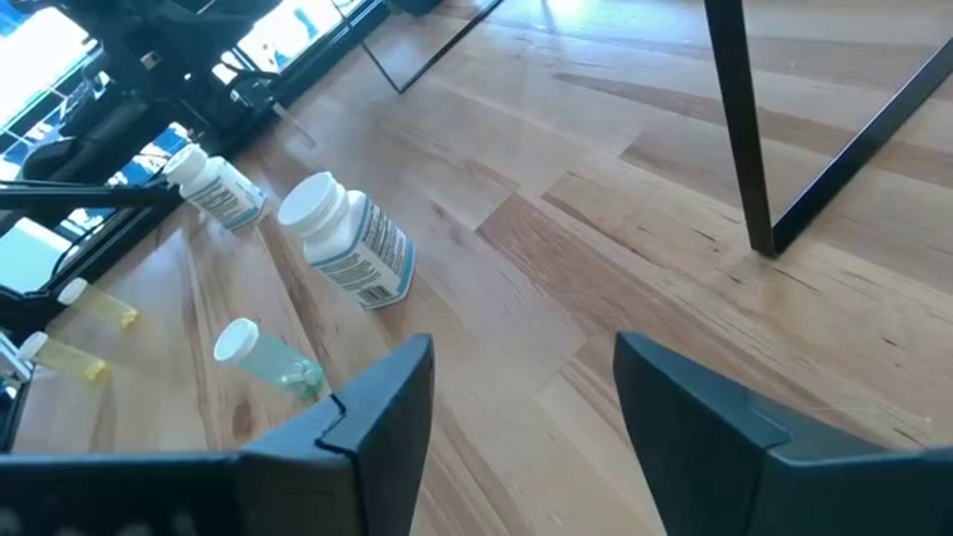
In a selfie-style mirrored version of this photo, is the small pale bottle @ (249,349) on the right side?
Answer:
Yes
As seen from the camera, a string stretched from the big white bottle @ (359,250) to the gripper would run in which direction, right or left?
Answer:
Right
